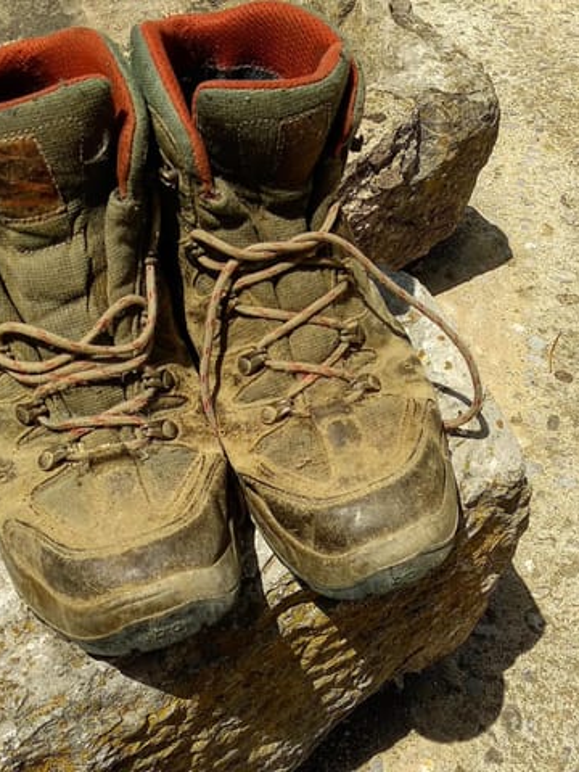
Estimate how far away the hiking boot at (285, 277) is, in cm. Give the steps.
Opposite edges: (229, 7), (367, 595)
Physical size ≈ 26.4 cm
Size in the image = √((367 - 229)² + (595 - 7)²) = 604 px
Focal length ≈ 990 px
Distance from the camera = focal length × physical size / size in the image = 990 × 26.4 / 604 = 43.3 cm
